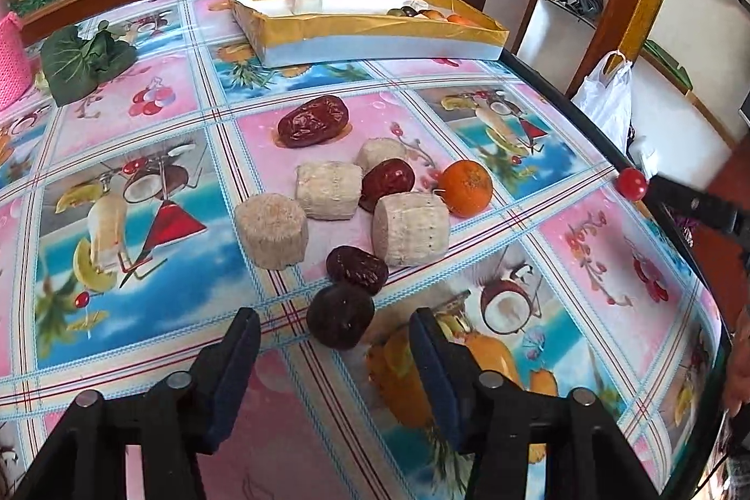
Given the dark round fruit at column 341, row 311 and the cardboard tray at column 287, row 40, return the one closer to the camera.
The dark round fruit.
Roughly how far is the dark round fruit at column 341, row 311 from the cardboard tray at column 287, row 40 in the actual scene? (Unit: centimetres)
21.5 centimetres.
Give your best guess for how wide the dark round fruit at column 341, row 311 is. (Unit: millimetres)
23 millimetres.
